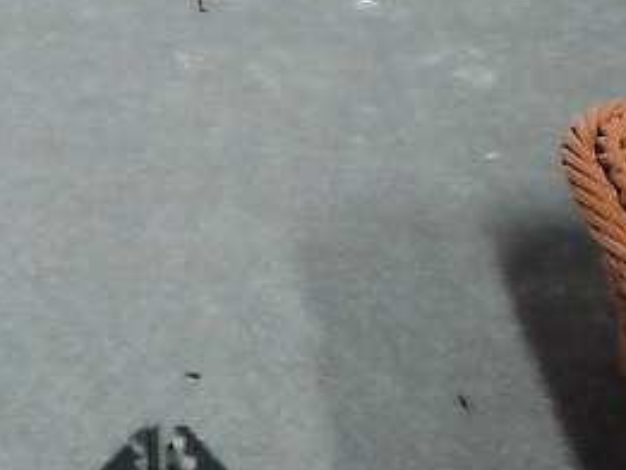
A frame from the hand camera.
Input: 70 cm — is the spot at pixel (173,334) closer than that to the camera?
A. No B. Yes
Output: B.
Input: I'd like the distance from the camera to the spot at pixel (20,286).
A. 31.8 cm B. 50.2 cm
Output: A.
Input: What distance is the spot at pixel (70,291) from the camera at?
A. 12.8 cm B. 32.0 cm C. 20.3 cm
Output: B.
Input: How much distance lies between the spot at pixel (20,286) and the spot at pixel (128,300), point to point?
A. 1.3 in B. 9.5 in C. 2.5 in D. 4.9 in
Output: A.
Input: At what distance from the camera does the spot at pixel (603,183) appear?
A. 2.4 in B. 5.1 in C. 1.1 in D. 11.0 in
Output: D.
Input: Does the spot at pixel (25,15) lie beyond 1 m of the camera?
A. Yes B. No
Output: B.
